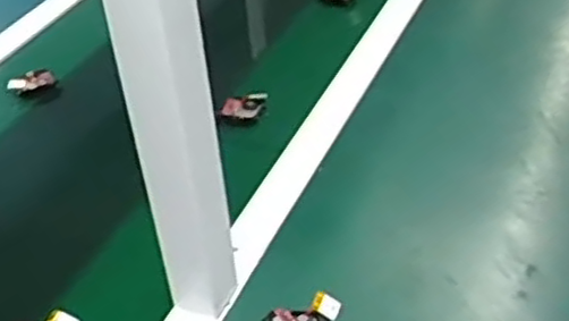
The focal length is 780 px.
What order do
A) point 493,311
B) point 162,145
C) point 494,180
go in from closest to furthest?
point 162,145 → point 493,311 → point 494,180

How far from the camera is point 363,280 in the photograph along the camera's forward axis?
619mm

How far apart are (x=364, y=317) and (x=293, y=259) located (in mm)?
77

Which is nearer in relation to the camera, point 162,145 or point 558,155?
point 162,145

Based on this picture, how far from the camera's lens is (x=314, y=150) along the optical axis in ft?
3.937

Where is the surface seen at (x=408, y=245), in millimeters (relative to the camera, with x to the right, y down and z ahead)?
(103, 70, 642)

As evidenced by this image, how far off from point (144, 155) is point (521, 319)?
30.3 cm

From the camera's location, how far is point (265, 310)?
589 millimetres

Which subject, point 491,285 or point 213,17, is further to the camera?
point 213,17

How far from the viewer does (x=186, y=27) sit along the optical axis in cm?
47.4

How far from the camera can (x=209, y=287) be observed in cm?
57.4

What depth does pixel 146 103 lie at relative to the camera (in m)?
0.489

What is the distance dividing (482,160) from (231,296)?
0.867 feet

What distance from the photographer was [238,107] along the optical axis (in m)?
0.801

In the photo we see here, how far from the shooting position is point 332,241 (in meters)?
0.651

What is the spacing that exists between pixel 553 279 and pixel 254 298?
23.4 cm

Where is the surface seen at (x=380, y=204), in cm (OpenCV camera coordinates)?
(8.4, 3.9, 67.8)

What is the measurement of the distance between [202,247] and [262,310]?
0.075 meters

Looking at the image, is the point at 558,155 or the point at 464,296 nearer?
the point at 464,296

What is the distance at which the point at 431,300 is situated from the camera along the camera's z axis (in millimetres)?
603

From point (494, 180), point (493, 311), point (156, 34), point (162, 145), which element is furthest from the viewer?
point (494, 180)

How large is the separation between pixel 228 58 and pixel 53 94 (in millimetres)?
899

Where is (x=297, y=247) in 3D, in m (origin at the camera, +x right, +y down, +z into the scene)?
(0.011, 0.072, 0.640)
